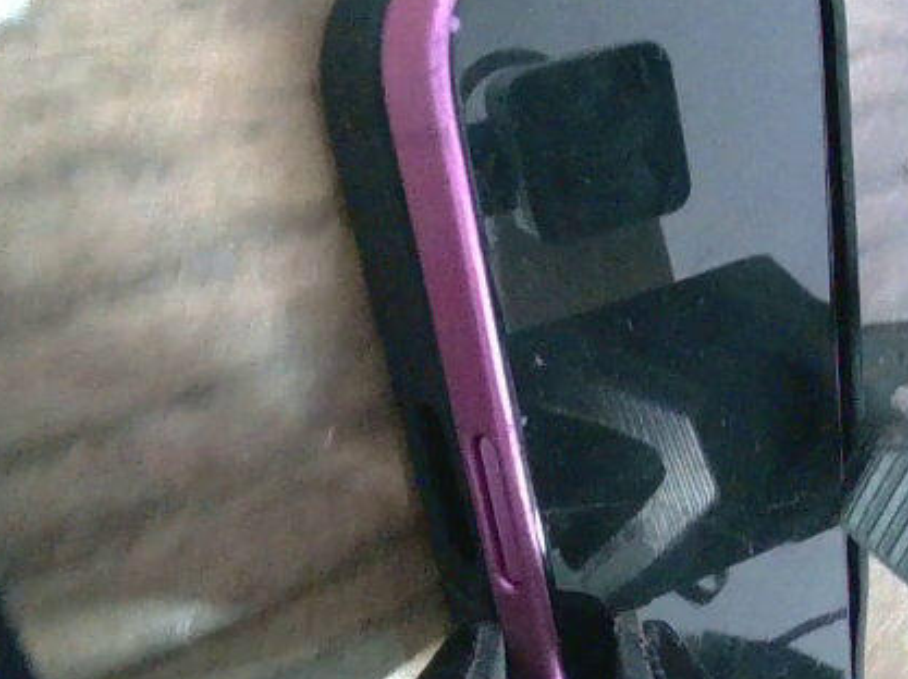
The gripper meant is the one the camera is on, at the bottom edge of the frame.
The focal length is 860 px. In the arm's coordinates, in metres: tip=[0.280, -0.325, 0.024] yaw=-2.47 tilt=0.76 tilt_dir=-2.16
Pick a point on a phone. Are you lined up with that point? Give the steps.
Phone: pixel (597, 151)
Where the gripper would land if it went straight down: (560, 675)
Gap right in the picture: about 0.008 m
Gap up in the picture: about 0.057 m
Picture right, in the arm's axes = (cos(yaw), sin(yaw)) = (cos(-2.47), sin(-2.47)) = (-0.783, -0.622)
Picture up, in the arm's axes = (-sin(yaw), cos(yaw)) = (0.622, -0.783)
Move = gap right * picture right + gap up * picture up = 0.008 * (-0.783, -0.622) + 0.057 * (0.622, -0.783) = (0.029, -0.050) m
New position = tip + move = (0.280, -0.325) + (0.029, -0.050) = (0.309, -0.375) m
Distance to move = sqrt(0.029^2 + (-0.050)^2) = 0.058 m
Lined up (within 0.02 m)? 0.058 >= 0.02, so no
